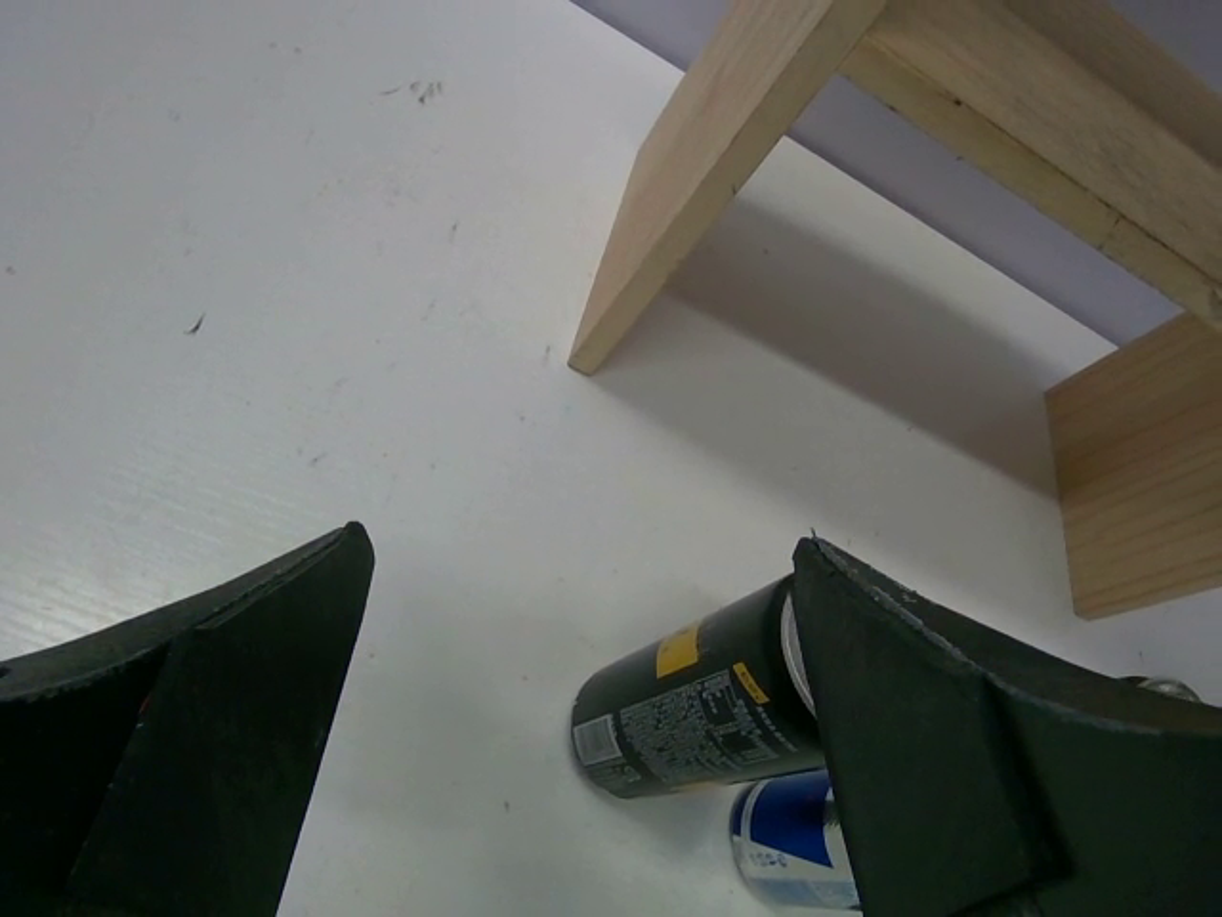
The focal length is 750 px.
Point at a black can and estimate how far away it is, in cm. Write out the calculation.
Location: (711, 705)
Edges: (676, 632), (703, 785)
Apparent size = √((703 − 676)² + (785 − 632)²) = 155 px
Physical size ≈ 5.1 cm
Distance from the camera = focal length × physical size ÷ apparent size = 750 × 5.1 ÷ 155 = 24.7 cm
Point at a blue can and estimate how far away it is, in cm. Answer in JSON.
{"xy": [787, 839], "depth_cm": 29.3}
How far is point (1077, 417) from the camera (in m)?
0.564
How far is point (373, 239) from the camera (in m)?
0.385
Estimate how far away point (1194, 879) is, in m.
0.052
